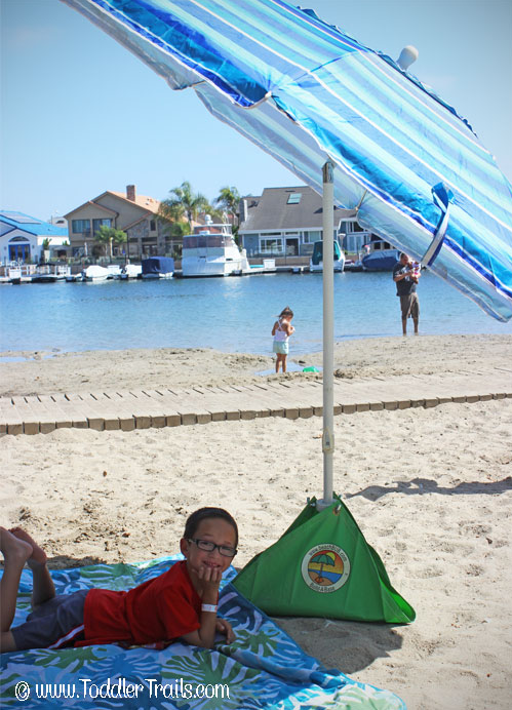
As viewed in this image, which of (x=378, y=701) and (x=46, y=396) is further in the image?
(x=46, y=396)

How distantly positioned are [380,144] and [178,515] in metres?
3.01

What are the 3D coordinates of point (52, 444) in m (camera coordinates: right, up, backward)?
(-1.91, -0.85, -6.51)

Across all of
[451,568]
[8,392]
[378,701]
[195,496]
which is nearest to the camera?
[378,701]

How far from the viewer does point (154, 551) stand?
4.36m

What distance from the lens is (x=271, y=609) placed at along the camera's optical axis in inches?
142

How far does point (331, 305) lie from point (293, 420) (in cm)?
392

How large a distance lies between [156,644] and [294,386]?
600 cm

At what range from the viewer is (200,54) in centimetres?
277

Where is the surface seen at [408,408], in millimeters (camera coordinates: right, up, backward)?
(1724, -608, -7792)

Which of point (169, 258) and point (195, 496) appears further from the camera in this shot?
point (169, 258)

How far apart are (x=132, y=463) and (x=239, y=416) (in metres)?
1.66

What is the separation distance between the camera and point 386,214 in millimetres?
3253

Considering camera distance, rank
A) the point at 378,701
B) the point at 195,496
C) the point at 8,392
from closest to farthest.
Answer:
the point at 378,701 → the point at 195,496 → the point at 8,392

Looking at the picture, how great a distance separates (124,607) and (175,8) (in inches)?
105

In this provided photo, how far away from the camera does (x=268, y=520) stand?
474 cm

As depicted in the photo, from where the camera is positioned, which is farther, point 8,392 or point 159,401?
point 8,392

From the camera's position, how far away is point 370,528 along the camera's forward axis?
4562mm

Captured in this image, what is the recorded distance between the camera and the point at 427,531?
14.7 ft

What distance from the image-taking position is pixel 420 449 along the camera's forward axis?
248 inches

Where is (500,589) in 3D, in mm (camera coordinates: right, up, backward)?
(1308, -1256, -3702)

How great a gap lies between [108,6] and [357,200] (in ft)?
5.20

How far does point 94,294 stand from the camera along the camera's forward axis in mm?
48352
